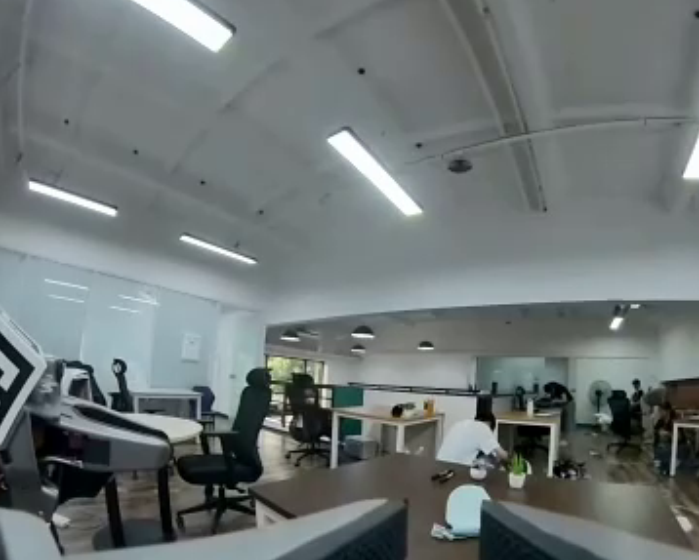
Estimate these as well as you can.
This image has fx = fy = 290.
The estimated depth of pixel (x=580, y=258) from the camera is 9 feet.
The estimated distance from pixel (x=580, y=258) to pixel (x=512, y=180) is 4 feet.
From pixel (x=286, y=268) to pixel (x=555, y=393) it is 19 feet.
From the lens, pixel (x=286, y=268) is about 20 feet away.
Along the camera's viewing axis, pixel (x=512, y=180) is 10 feet out.
In camera coordinates, pixel (x=623, y=250) has a depth of 8 feet.
